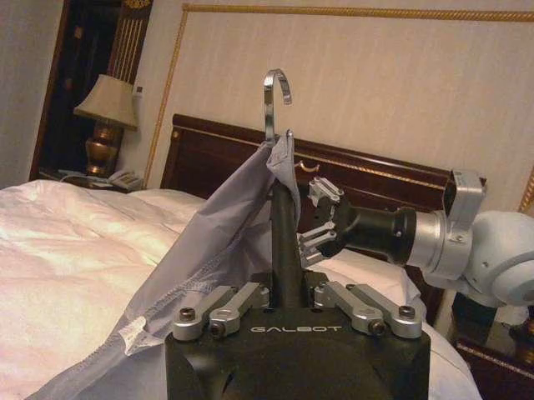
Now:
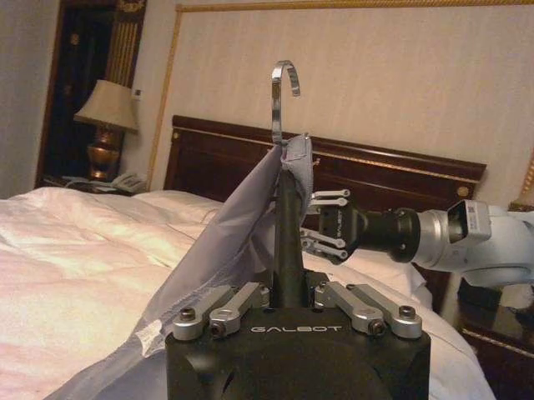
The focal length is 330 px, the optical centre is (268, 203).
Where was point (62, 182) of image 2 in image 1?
[58, 176]
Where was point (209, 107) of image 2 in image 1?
[210, 107]
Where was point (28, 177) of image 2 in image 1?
[23, 169]
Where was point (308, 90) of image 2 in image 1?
[310, 96]
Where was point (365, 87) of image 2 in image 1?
[368, 95]
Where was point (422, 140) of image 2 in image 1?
[423, 151]
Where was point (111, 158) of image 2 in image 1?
[109, 154]
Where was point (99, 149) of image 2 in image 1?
[98, 144]
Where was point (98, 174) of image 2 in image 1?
[94, 169]
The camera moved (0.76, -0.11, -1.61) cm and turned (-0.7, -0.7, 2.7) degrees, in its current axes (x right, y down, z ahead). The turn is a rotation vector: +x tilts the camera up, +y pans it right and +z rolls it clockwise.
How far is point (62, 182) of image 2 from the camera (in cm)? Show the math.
Match in image 1: (58, 176)
Lens distortion: small
Without the rotation = (58, 176) rotated by (0.7, 0.7, -2.7) degrees = (62, 182)
Disparity in x = 62 - 62 = 0 px, too small to triangulate
Estimated depth ~ 218.0 cm
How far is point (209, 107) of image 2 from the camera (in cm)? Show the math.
Match in image 1: (210, 107)
Lens distortion: small
Without the rotation = (210, 107) rotated by (0.7, 0.7, -2.7) degrees = (209, 106)
Disparity in y = 106 - 107 = -1 px, too small to triangulate
Estimated depth ~ 233.0 cm
